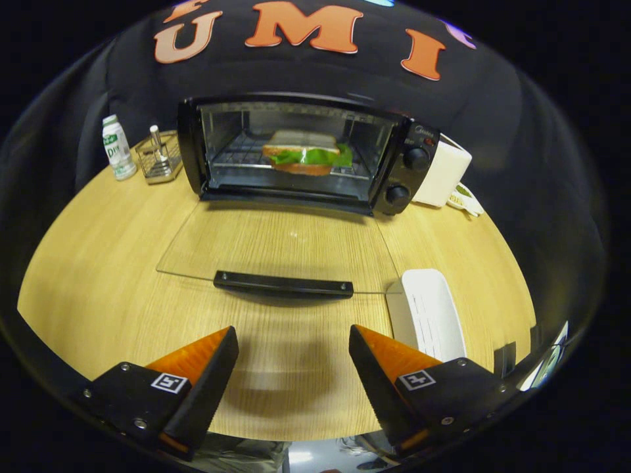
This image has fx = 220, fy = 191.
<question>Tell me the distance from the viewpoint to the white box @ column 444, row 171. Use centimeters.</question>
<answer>34.1</answer>
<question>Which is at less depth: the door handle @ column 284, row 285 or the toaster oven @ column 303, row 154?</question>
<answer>door handle</answer>
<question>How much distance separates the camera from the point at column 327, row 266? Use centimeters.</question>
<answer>27.2</answer>
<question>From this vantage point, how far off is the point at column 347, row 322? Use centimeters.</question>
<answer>21.9</answer>
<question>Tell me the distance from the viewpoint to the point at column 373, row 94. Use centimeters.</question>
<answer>54.0</answer>
